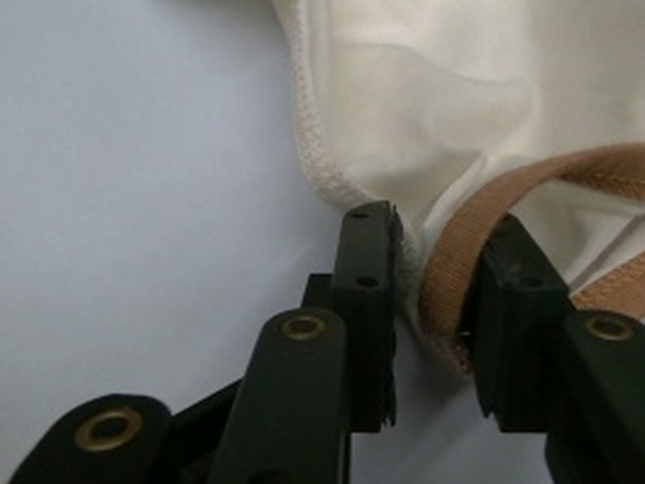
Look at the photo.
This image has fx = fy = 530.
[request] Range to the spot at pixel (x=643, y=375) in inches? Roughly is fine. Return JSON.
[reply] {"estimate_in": 2}
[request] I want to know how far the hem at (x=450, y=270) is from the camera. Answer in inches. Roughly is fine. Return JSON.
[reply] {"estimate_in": 3}
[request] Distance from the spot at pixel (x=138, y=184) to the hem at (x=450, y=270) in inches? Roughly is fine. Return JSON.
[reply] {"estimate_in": 3}
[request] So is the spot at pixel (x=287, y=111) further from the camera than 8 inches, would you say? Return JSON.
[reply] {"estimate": false}
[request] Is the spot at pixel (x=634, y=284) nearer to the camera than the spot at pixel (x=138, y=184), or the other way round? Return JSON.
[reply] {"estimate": "spot at pixel (x=634, y=284)"}
